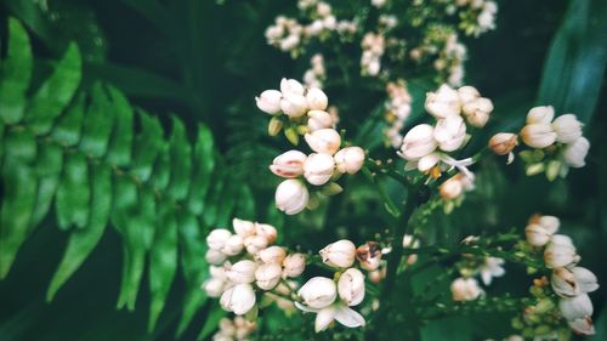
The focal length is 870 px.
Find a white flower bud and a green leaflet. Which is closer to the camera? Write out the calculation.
White flower bud: pixel (573, 282), depth ≈ 16.9 cm
Green leaflet: pixel (88, 233), depth ≈ 23.8 cm
Comparison: 16.9 < 23.8
Answer: white flower bud
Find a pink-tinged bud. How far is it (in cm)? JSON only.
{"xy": [318, 293], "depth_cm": 16.7}
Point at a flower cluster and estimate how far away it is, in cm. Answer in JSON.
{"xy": [562, 274], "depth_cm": 17.0}
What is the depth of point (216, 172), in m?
0.275
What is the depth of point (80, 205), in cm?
23.8
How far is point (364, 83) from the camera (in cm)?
27.7
